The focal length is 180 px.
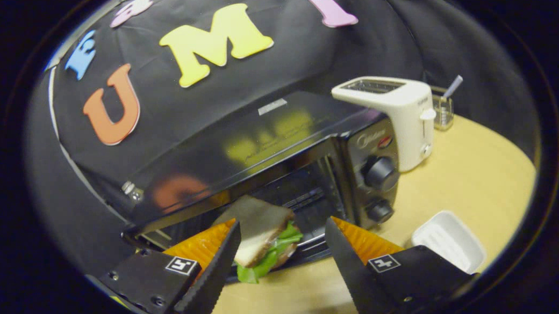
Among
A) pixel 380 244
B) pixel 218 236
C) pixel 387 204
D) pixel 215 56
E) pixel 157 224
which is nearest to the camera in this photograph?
pixel 380 244

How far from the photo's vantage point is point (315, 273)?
20.8 centimetres

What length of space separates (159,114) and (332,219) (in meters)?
0.643

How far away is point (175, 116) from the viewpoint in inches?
20.40

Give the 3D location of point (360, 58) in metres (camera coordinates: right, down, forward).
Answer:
(0.324, -0.441, 0.518)

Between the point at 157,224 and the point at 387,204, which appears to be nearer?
the point at 157,224

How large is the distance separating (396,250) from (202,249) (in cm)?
12.5

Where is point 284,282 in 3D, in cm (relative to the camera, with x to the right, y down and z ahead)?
(1.0, 23.6, 21.1)

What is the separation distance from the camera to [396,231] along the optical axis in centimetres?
21.1

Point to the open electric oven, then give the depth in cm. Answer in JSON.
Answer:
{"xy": [273, 165], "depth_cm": 14.6}

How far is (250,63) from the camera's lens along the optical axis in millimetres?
489

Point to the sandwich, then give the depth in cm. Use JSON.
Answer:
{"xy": [262, 237], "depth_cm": 21.9}

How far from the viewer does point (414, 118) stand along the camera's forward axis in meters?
0.232

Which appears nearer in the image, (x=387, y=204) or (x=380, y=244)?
(x=380, y=244)

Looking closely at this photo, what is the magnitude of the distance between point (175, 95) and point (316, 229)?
2.010 ft

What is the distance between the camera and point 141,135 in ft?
1.649

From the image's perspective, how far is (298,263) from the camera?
0.225m

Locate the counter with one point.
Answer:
(478, 173)

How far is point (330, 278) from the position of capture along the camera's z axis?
18.9 centimetres

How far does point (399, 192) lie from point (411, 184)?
37mm

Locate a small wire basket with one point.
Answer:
(443,111)
